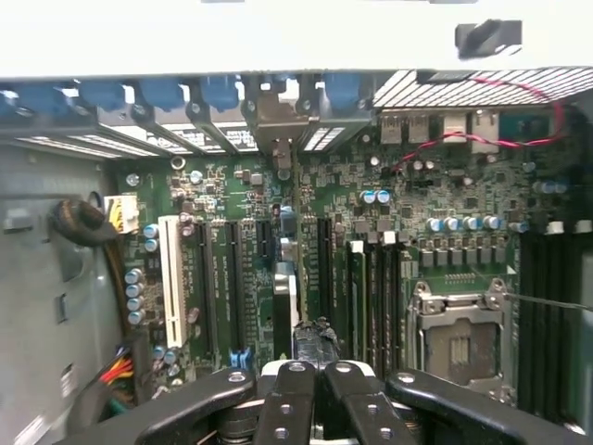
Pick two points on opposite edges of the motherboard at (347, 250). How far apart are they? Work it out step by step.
True size ≈ 27.5 cm
Edges: (125, 242), (520, 258)
Size in the image = √((520 − 125)² + (258 − 242)²) = 395 px
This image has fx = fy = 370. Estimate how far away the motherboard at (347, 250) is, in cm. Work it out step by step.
Depth = focal length × true size ÷ size in the image = 370 × 27.5 ÷ 395 = 25.8 cm
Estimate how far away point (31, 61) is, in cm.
9.2
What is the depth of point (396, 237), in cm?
23.7
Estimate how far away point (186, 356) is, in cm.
25.2
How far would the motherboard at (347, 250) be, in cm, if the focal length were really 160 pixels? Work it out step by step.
Depth = focal length × true size ÷ size in the image = 160 × 27.5 ÷ 395 = 11.1 cm
